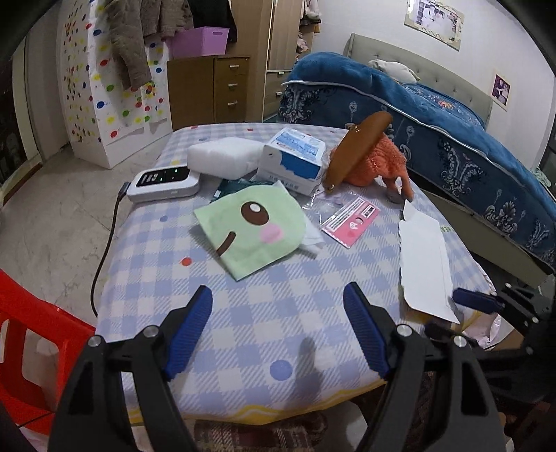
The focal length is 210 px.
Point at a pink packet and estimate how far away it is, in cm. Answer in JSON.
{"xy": [351, 221], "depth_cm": 23.1}
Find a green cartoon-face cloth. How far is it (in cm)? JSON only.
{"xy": [254, 229], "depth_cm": 18.4}
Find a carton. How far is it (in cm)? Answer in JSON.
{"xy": [422, 264], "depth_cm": 19.7}
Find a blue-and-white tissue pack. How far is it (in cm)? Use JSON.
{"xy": [295, 160], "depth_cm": 21.4}
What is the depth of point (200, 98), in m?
1.174
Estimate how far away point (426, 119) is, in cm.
43.4
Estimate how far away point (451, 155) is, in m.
0.462
